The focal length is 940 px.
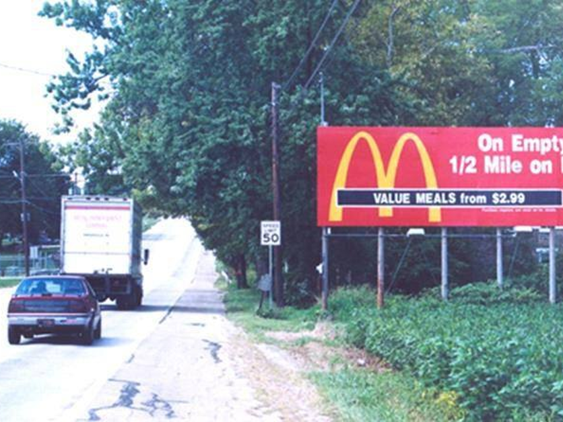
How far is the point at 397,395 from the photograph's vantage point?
13.4 m

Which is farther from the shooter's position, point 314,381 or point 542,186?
point 542,186

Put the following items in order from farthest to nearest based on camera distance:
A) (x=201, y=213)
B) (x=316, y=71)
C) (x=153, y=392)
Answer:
(x=201, y=213), (x=316, y=71), (x=153, y=392)

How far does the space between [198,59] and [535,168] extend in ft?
45.6

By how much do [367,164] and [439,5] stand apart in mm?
25005

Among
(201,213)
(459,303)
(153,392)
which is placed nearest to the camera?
(153,392)

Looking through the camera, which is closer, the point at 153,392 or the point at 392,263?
the point at 153,392

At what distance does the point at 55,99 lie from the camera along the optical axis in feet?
146

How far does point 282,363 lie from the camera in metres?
19.3

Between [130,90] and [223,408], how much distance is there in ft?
89.7

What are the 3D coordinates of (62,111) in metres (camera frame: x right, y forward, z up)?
(-10.34, 44.87, 4.72)

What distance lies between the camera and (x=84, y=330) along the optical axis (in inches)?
841

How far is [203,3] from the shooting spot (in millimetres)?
34313

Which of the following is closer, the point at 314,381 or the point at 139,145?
the point at 314,381

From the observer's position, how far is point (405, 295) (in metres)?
32.7

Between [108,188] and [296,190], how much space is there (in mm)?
12753

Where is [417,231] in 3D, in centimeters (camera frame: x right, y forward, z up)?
(415, 2864, -61)

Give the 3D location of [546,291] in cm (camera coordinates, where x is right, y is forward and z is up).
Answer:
(943, 3341, -288)

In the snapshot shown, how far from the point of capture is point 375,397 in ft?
43.7

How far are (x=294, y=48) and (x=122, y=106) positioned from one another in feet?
41.6

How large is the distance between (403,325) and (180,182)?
18820 millimetres

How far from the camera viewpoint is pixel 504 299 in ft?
85.2

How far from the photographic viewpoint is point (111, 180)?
146ft
